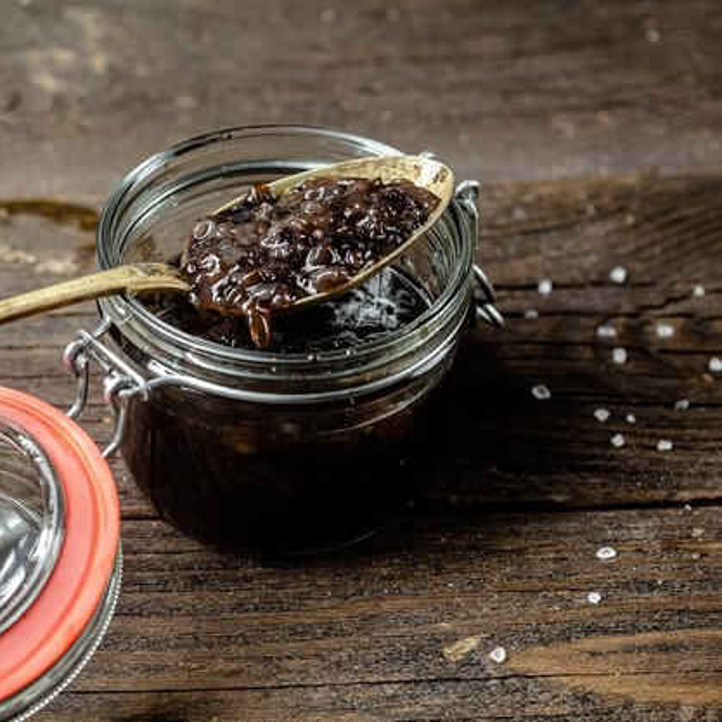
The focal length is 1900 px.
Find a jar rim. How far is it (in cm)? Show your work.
Location: (253, 357)
Opposite edges: (97, 229), (464, 284)
Apparent size = √((464 - 97)² + (284 - 229)²) = 371 px
Actual size ≈ 8.7 cm
Depth = focal length · actual size / apparent size = 1900 · 8.7 / 371 = 44.6 cm
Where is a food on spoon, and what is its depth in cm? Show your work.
Location: (298, 244)
Opposite edges: (194, 283), (437, 196)
Apparent size = √((437 - 194)² + (283 - 196)²) = 258 px
Actual size ≈ 6.2 cm
Depth = focal length · actual size / apparent size = 1900 · 6.2 / 258 = 45.7 cm
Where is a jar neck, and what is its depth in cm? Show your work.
Location: (219, 182)
Opposite edges: (104, 220), (464, 321)
Apparent size = √((464 - 104)² + (321 - 220)²) = 374 px
Actual size ≈ 9.3 cm
Depth = focal length · actual size / apparent size = 1900 · 9.3 / 374 = 47.2 cm
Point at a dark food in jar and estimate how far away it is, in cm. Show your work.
Location: (309, 324)
Opposite edges: (160, 317), (426, 307)
Apparent size = √((426 - 160)² + (317 - 307)²) = 266 px
Actual size ≈ 6.6 cm
Depth = focal length · actual size / apparent size = 1900 · 6.6 / 266 = 47.1 cm
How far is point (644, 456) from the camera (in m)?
0.507
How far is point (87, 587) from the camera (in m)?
0.416
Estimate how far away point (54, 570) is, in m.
0.416
